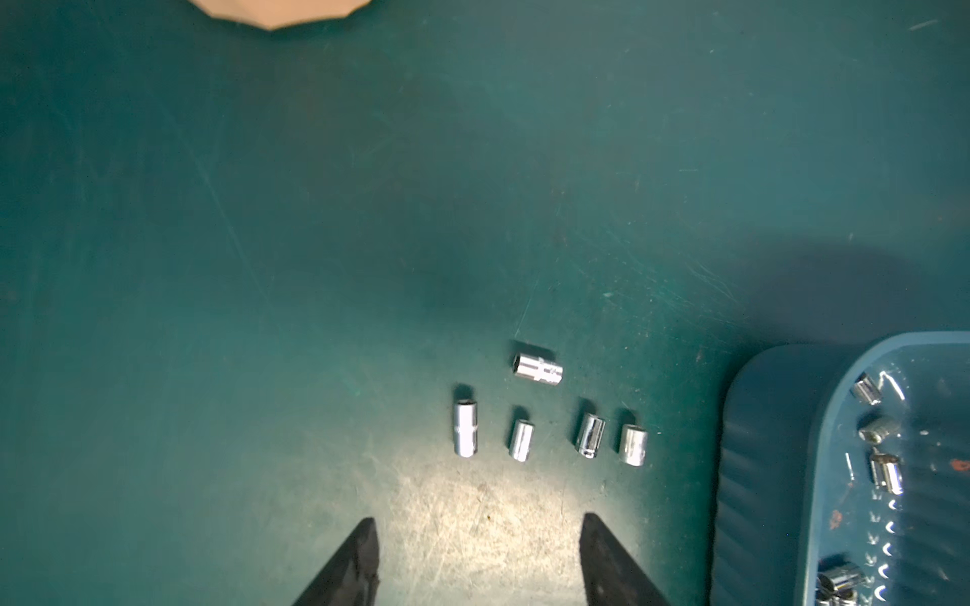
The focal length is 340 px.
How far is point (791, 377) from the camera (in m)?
0.173
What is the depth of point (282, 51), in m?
0.164
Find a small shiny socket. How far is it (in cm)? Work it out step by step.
Location: (523, 427)
Edges: (517, 460), (525, 420)
Apparent span = √((525 - 517)² + (460 - 420)²) = 41 px
True span ≈ 2.1 cm
Distance = focal length × true span / apparent span = 340 × 2.1 / 41 = 17.4 cm
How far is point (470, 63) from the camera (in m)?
0.178
